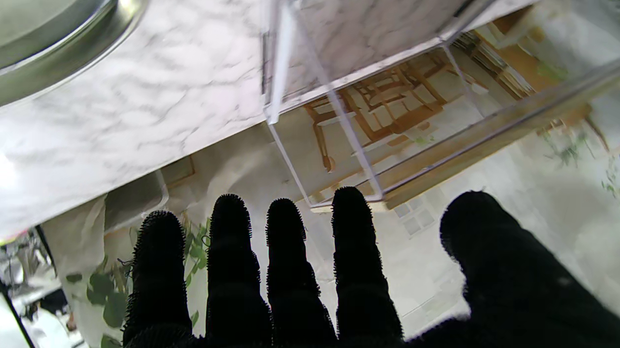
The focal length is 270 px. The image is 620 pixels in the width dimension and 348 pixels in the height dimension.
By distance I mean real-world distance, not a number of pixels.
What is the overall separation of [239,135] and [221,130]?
0.946 feet

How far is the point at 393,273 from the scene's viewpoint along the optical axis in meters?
0.650

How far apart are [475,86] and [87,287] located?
1202 millimetres

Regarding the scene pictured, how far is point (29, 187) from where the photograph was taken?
302mm

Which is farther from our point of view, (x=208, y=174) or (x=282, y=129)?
(x=282, y=129)

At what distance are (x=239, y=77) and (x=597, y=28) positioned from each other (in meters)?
1.386

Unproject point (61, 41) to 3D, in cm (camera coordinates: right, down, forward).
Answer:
(-14.9, -7.9, 15.5)

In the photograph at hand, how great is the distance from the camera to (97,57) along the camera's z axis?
0.159 m

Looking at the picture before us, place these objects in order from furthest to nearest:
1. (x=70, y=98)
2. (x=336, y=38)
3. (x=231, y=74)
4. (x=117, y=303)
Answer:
(x=117, y=303)
(x=336, y=38)
(x=231, y=74)
(x=70, y=98)

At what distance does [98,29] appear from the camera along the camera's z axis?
15.3 centimetres

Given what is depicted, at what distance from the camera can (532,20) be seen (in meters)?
1.023

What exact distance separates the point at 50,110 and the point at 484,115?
95.8 cm

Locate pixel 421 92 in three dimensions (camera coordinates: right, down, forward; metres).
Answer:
(0.355, -0.261, 0.874)

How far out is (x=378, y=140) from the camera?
805 millimetres

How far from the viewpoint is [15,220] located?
36.9cm

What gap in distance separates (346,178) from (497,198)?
1.385ft

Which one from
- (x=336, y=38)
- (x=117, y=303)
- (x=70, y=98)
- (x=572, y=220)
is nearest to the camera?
(x=70, y=98)

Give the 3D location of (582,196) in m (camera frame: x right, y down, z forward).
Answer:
(0.814, 0.066, 0.822)

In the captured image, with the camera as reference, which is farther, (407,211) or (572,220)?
(572,220)

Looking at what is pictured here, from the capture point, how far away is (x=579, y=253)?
2.506 feet

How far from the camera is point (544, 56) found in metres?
1.008

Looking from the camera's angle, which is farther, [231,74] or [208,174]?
[208,174]

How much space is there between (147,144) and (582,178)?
1155 millimetres
